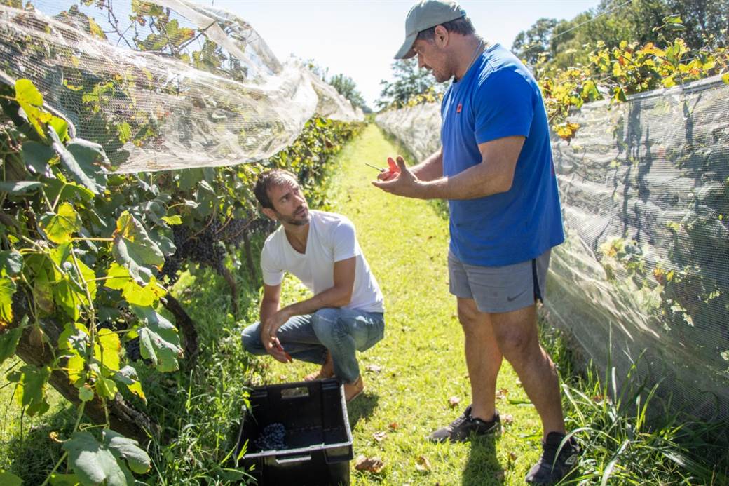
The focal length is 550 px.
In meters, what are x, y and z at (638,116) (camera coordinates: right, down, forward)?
(1.38, -0.64, 2.79)

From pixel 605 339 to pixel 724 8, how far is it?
29791 millimetres

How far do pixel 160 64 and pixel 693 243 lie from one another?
7.29 ft

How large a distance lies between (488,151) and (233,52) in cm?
135

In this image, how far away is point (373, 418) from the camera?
3.25 m

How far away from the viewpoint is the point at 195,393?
9.70 feet

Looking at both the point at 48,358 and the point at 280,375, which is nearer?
the point at 48,358

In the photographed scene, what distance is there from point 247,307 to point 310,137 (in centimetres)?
355

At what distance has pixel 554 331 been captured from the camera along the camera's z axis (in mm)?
3771

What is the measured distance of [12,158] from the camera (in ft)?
4.24

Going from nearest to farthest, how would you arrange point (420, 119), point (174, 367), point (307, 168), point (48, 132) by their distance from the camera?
point (48, 132) < point (174, 367) < point (307, 168) < point (420, 119)

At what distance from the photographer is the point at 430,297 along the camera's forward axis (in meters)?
5.13

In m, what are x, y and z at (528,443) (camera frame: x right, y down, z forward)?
(0.84, 1.03, 2.84)

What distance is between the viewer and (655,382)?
2627mm

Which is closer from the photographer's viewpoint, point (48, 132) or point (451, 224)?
point (48, 132)

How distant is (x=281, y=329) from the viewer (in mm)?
3236

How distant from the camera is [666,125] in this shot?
8.34ft

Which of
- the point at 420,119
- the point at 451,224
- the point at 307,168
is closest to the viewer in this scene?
the point at 451,224

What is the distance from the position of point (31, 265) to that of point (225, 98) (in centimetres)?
126

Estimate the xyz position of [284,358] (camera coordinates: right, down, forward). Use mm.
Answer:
(-440, 635, 3035)

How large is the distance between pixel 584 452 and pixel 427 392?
1.17 meters

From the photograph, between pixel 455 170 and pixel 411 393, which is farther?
pixel 411 393

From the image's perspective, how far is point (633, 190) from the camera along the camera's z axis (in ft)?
9.09
